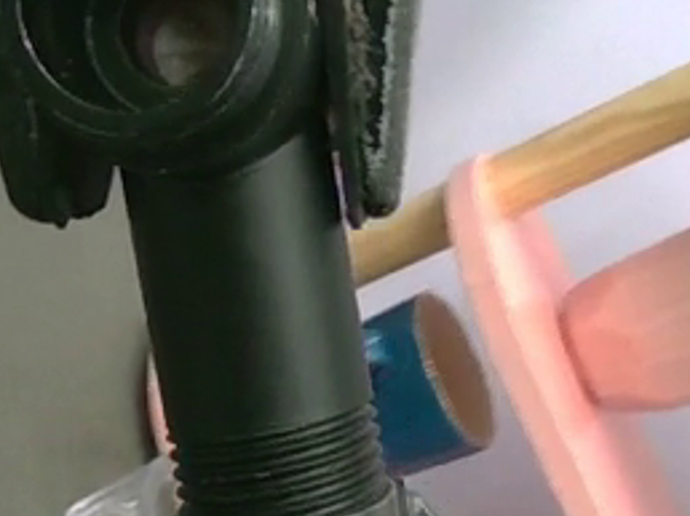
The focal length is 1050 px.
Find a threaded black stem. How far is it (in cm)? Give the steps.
Pixel: (306, 477)
Edges: (184, 500), (377, 457)
Size in pixels = √((377 - 184)² + (500 - 457)²) = 198 px
Real size ≈ 2.0 cm
Distance from the camera = focal length × real size / size in pixels = 1050 × 2.0 / 198 = 10.6 cm
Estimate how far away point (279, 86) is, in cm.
8.6
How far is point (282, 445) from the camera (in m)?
0.100
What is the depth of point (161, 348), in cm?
10.4
